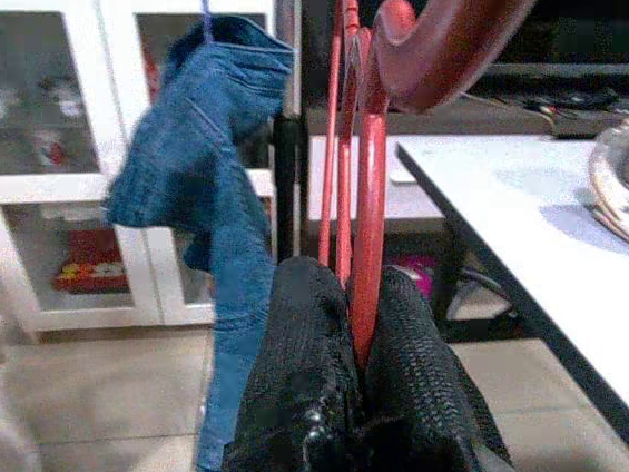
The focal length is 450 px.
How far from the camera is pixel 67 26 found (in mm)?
812

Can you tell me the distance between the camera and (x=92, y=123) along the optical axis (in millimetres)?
896

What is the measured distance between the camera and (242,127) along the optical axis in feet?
1.151

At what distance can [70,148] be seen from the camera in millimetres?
971

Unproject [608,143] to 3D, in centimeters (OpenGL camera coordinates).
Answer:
(24.7, 7.8, -38.7)

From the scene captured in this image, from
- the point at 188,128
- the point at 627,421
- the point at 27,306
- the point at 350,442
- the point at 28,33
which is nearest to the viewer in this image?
the point at 350,442

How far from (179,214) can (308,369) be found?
341 mm

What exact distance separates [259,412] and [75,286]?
4.148ft

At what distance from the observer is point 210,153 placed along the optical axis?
32.4cm

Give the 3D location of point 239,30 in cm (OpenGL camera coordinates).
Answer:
(-7.3, 19.7, -43.8)

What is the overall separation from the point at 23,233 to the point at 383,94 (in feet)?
3.911

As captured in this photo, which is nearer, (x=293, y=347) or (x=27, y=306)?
(x=293, y=347)

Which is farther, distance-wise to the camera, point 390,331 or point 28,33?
point 28,33

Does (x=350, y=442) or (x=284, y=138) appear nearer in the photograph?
(x=350, y=442)

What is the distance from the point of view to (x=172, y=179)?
35.1cm

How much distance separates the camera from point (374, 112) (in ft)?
0.220

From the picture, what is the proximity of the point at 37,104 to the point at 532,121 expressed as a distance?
1071mm

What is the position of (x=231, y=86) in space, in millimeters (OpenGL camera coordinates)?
(-63, 111, -338)

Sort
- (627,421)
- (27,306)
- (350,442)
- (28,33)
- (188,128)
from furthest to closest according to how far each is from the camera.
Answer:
(27,306) → (28,33) → (188,128) → (627,421) → (350,442)

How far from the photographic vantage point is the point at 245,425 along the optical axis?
0.059 metres

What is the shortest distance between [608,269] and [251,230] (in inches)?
10.58

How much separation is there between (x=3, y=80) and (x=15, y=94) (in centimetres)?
2.9

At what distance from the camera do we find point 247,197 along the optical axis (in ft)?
1.077
